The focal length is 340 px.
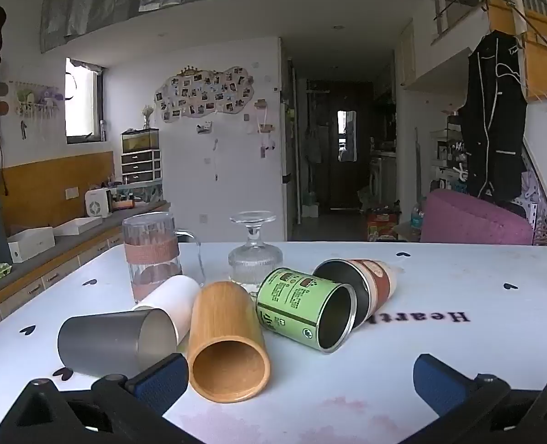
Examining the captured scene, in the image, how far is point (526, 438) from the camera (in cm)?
4.6

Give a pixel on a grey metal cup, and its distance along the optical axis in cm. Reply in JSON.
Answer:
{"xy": [114, 344], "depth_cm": 24.8}

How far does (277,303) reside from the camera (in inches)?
12.54

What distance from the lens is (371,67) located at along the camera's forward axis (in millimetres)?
3454

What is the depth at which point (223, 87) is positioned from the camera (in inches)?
105.92

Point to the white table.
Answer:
[439, 355]

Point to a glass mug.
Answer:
(156, 255)

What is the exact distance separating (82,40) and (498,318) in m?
2.70

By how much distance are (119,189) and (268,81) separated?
1494 mm

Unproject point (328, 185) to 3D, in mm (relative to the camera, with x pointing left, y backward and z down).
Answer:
(-715, -4436, -484)

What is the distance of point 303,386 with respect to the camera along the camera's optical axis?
0.875 ft

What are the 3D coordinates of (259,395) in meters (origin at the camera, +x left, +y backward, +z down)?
(0.013, -0.257, 0.143)

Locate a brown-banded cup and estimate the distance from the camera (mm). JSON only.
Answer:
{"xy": [359, 284], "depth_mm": 333}

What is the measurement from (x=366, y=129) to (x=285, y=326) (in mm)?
4327

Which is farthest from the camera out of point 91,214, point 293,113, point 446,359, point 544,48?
point 293,113

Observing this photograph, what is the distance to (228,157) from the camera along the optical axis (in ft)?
9.23

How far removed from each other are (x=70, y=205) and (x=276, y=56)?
1988 mm

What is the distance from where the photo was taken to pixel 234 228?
2953 millimetres

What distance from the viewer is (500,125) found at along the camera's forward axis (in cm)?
93.8

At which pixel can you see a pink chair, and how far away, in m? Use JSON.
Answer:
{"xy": [475, 218], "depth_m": 0.967}

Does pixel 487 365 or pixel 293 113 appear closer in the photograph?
pixel 487 365

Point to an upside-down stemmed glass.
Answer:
[254, 250]

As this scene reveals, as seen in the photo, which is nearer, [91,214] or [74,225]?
[74,225]
